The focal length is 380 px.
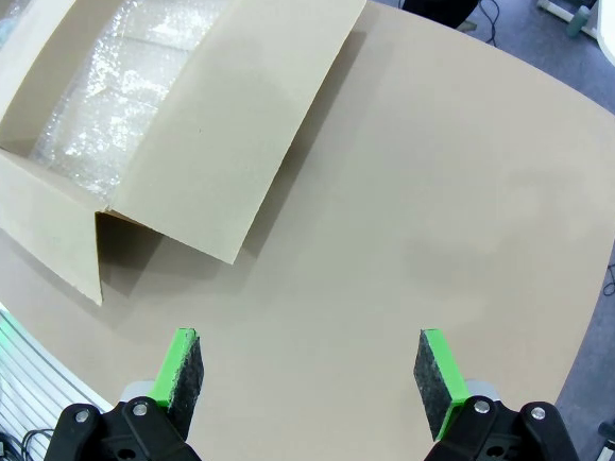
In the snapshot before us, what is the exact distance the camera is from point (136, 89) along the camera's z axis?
451mm

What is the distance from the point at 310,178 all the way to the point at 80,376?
0.38 metres

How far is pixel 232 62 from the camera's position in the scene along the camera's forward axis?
0.35 meters

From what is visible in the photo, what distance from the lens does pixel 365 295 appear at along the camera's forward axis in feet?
1.23

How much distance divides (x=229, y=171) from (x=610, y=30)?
597mm

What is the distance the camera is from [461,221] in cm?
37.4

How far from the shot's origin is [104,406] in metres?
0.54

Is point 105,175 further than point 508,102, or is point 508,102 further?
point 105,175

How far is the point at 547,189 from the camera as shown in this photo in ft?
1.20

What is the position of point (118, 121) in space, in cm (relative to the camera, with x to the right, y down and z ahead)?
(-24.7, -14.4, 44.7)

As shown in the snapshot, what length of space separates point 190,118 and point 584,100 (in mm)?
464

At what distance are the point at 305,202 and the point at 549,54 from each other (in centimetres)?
154.4

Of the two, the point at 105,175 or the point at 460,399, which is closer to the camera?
the point at 460,399

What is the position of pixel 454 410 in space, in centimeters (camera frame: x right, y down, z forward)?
(4.2, 5.1, 9.5)

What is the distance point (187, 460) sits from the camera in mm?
72

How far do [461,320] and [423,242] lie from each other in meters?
0.09

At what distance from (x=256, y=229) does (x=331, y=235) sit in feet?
0.26

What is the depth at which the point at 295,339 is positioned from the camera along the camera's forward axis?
0.38 metres

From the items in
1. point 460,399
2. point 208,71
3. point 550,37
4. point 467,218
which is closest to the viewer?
point 460,399

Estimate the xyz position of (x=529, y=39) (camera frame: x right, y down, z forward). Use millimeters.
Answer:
(943, -828, 1308)

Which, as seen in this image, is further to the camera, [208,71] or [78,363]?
[78,363]

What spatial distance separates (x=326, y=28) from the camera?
0.37m

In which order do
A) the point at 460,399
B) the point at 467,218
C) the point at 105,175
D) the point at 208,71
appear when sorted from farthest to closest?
the point at 105,175, the point at 467,218, the point at 208,71, the point at 460,399
